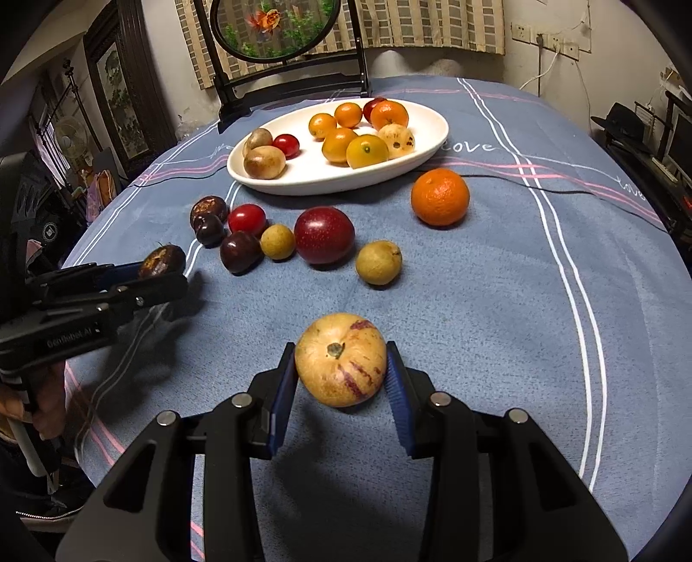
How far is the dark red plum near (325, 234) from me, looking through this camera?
15.9 centimetres
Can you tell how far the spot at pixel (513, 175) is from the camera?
20.4 centimetres
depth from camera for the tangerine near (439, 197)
16.6 centimetres
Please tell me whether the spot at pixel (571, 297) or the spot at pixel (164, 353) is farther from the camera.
The spot at pixel (164, 353)
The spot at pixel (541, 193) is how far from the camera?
18.4 centimetres
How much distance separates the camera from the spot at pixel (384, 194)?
21.7 centimetres
